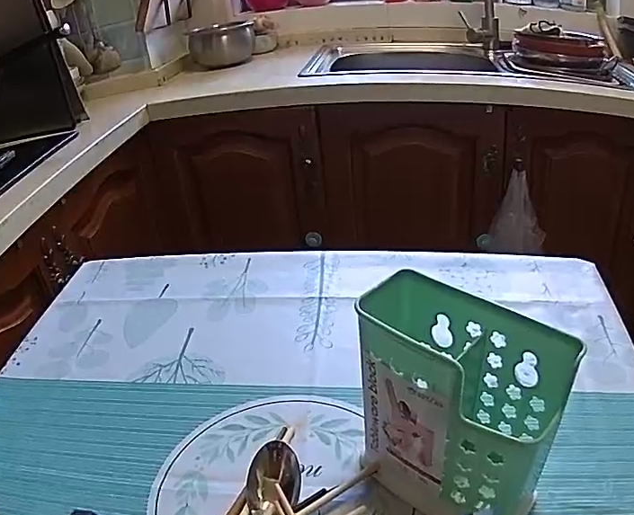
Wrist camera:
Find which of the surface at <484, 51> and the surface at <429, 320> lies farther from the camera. The surface at <484, 51>
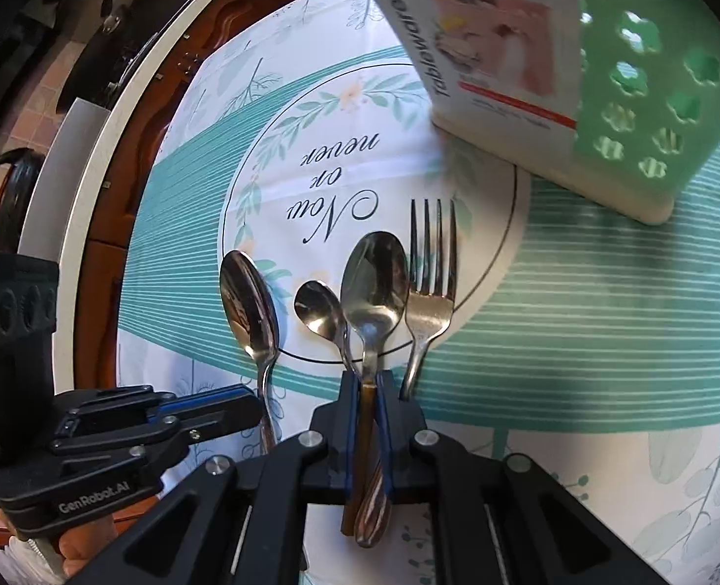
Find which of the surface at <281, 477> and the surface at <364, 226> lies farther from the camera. The surface at <364, 226>
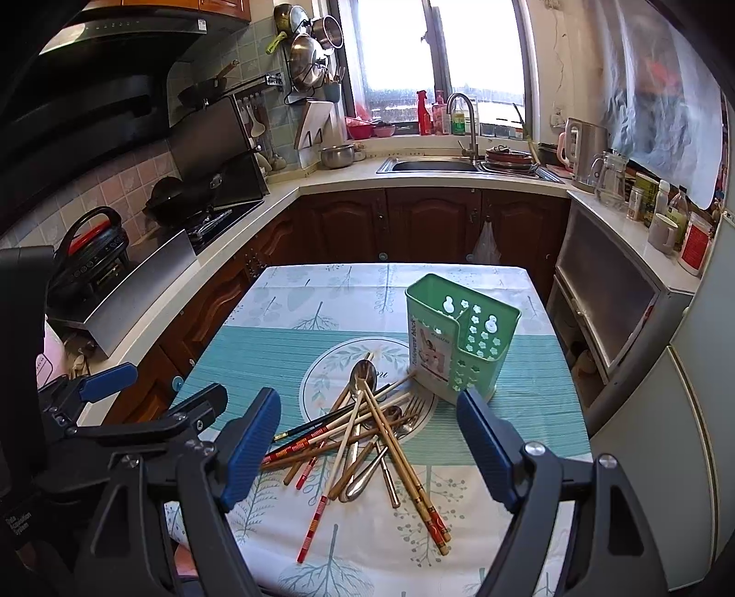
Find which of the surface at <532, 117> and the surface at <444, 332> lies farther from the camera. The surface at <532, 117>
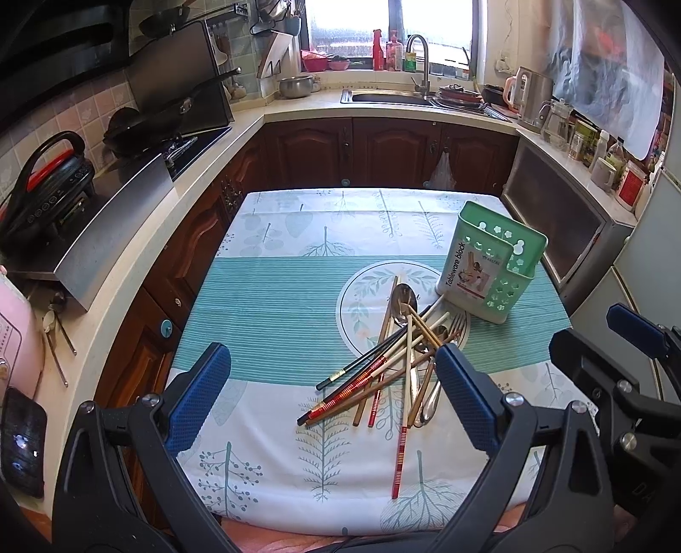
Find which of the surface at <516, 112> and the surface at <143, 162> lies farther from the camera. The surface at <516, 112>
